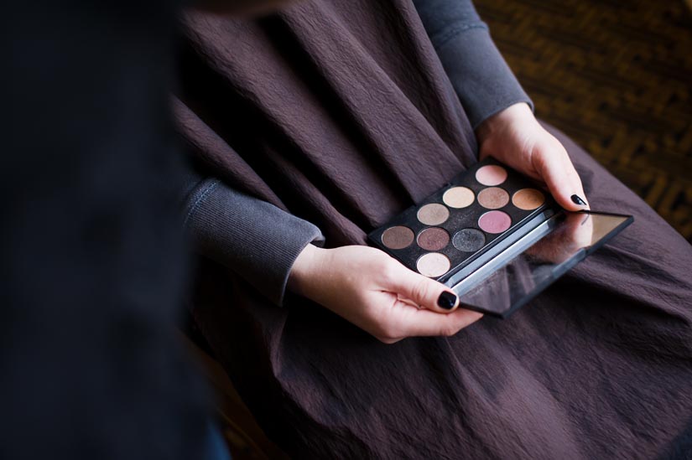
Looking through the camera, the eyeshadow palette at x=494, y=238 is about 65.6 cm away.
